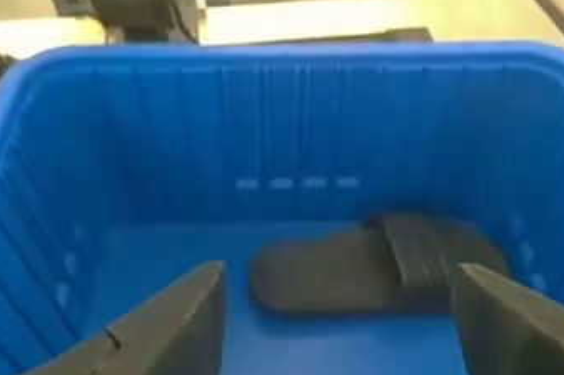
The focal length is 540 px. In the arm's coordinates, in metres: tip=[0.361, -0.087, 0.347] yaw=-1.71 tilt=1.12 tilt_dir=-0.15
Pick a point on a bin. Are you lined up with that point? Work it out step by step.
Bin: at (164, 155)
Where the gripper would land, going straight down: below the image
Offset right in the image ≈ -0.113 m
Offset up in the image ≈ 0.303 m
Image right, in the arm's axes = (cos(yaw), sin(yaw)) = (cos(-1.71), sin(-1.71)) = (-0.139, -0.990)
Image up, in the arm's axes = (-sin(yaw), cos(yaw)) = (0.990, -0.139)
Move = offset right × image right + offset up × image up = -0.113 × (-0.139, -0.990) + 0.303 × (0.990, -0.139) = (0.316, 0.070) m
Goal = tip + move = (0.361, -0.087) + (0.316, 0.070) = (0.677, -0.017) m
Distance to move = √(0.316² + 0.070²) = 0.324 m
Lined up (within 0.02 m)? 0.324 ≥ 0.02, so no
